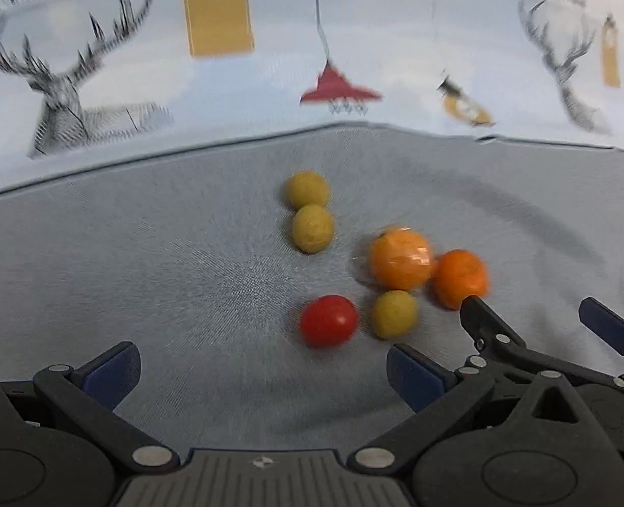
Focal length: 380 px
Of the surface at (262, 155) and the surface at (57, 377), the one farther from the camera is the surface at (262, 155).
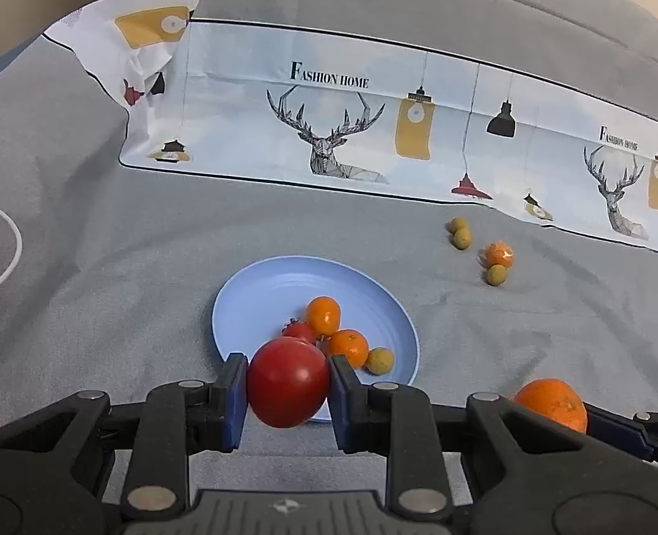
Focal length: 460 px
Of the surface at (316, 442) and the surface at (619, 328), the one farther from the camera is the surface at (619, 328).
